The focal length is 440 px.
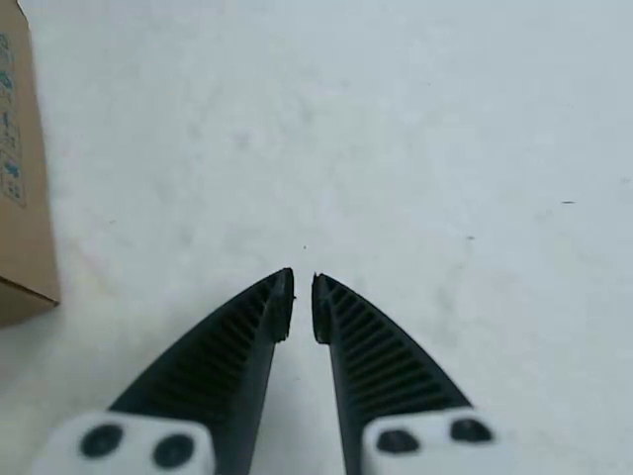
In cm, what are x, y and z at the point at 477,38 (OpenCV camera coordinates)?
(7.5, -9.9, 22.1)

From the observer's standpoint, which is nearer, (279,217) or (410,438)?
(410,438)

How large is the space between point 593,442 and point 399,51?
18.2 centimetres

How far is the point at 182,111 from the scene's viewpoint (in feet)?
0.666

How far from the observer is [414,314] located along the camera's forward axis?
0.168 m

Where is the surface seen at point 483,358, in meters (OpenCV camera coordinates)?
(0.057, 0.044, 0.161)

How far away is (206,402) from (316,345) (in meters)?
0.081

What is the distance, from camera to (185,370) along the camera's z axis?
9.3 cm

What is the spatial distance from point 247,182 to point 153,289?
57 millimetres

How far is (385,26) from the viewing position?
0.738ft

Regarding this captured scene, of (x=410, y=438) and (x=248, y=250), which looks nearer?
(x=410, y=438)

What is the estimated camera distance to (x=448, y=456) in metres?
0.074

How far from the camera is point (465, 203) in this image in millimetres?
184

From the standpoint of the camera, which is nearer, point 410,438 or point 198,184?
point 410,438

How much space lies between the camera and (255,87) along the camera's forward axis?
0.208 m

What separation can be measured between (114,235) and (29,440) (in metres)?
0.078

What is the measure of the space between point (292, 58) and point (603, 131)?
0.146 metres

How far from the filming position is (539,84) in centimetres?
20.9

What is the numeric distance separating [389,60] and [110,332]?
17.1cm

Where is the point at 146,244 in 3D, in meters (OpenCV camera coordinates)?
(-0.072, 0.003, 0.180)

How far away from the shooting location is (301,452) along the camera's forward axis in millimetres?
147
